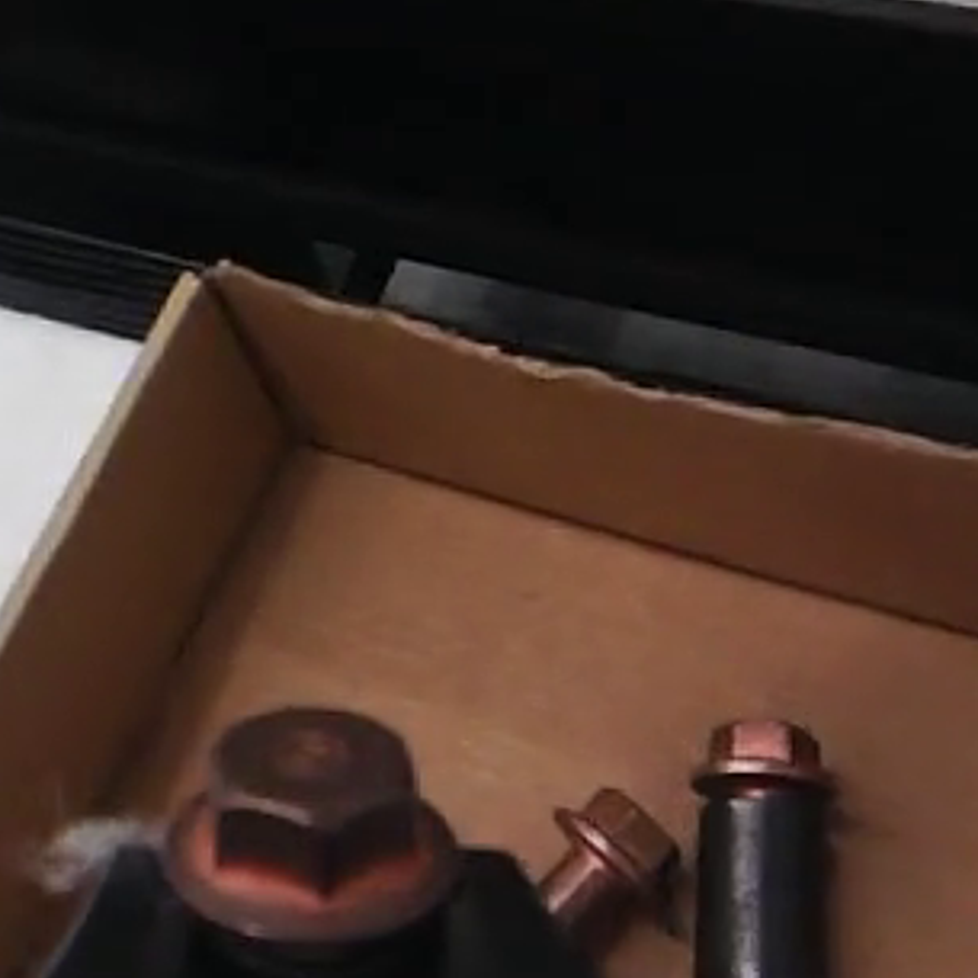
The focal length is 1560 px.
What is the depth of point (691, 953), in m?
0.235
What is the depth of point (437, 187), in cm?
31.3
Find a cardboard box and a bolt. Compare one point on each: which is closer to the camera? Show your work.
Cardboard box: at (553, 565), depth: about 26.9 cm
Bolt: at (617, 870), depth: about 23.0 cm
Depths: 23.0 < 26.9
Answer: bolt
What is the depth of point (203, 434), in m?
0.256
